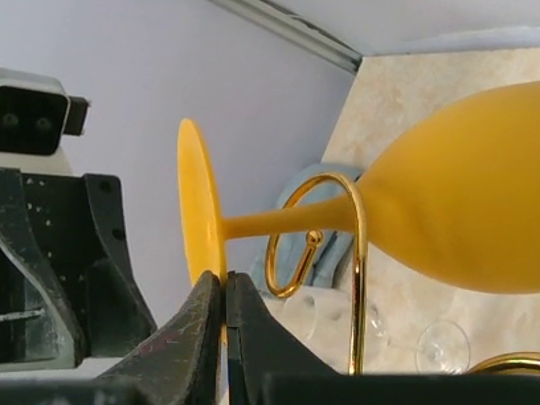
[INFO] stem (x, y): (275,221)
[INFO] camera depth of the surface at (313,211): 17.5cm
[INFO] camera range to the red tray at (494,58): not in the image
